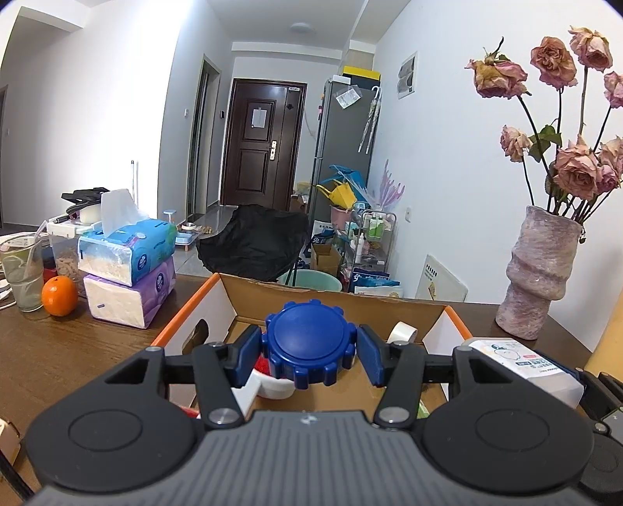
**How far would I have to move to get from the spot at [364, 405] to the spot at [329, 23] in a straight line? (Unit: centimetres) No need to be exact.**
384 centimetres.

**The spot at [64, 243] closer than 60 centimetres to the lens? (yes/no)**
Yes.

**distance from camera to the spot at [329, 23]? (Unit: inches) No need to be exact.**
105 inches.

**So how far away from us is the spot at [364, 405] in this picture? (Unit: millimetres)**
283 millimetres.

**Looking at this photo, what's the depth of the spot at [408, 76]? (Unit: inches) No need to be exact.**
70 inches.

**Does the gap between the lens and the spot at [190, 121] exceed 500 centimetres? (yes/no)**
No.

